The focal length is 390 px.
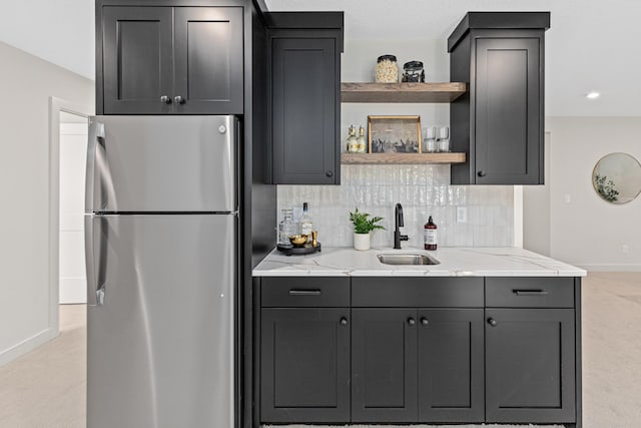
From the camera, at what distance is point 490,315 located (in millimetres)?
1985

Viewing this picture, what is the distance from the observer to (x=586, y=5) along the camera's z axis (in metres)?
2.39

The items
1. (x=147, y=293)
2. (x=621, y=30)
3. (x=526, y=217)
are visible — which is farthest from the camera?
(x=526, y=217)

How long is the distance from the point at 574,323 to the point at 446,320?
0.65m

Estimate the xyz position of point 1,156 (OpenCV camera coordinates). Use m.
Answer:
(-2.41, -0.43, 2.94)

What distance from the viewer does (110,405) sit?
1.86 meters

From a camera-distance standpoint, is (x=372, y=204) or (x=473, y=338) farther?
(x=372, y=204)

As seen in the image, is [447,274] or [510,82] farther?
[510,82]

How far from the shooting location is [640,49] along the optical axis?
10.6 feet

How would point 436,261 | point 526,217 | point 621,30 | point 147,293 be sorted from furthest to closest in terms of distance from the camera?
point 526,217 > point 621,30 > point 436,261 > point 147,293

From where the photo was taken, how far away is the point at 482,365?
1.99 metres

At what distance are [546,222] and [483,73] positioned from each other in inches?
178

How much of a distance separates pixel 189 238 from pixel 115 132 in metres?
0.60

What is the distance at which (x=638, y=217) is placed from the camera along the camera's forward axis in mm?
6066

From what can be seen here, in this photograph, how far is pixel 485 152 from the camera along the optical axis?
2408 millimetres

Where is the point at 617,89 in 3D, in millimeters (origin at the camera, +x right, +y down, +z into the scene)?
(3518, -1471, 4613)

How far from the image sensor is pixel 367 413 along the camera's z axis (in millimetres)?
2014

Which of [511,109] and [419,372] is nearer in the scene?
[419,372]

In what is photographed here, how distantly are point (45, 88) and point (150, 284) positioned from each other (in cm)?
252

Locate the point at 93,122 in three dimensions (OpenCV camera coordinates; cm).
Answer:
(-106, -43, 182)

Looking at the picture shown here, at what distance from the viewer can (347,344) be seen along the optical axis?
2.00 metres

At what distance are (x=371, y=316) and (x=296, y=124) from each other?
119 centimetres

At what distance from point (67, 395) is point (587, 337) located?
4.00 m
